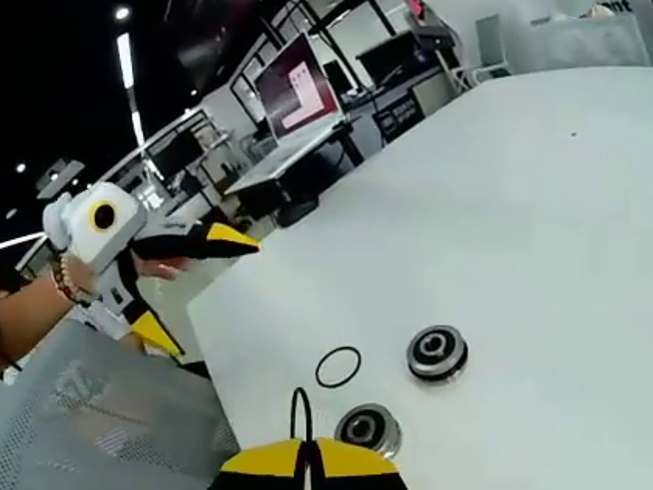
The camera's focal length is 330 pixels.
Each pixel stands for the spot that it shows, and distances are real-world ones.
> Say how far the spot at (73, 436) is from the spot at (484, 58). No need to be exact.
244 cm.
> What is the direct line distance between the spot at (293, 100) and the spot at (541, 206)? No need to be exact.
67 cm.
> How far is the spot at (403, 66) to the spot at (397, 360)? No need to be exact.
243 cm.
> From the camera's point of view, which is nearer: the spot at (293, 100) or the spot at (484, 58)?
The spot at (293, 100).
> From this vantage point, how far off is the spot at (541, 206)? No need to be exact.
30 cm.
